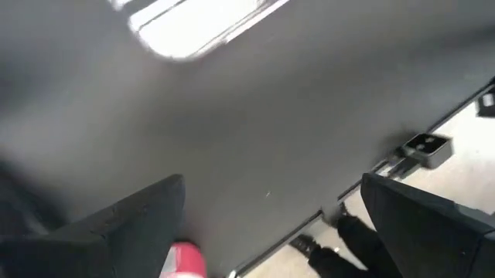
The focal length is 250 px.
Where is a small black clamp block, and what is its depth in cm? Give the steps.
Position in the image: (428, 147)
Opposite edges: (404, 151), (452, 151)
Size in the image = 452 - 404 = 48 px
Real size ≈ 6.8 cm
Distance = focal length * real size / size in the image = 250 * 6.8 / 48 = 35.4 cm
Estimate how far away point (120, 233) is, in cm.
6.1
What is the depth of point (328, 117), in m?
0.330
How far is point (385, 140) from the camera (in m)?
0.366
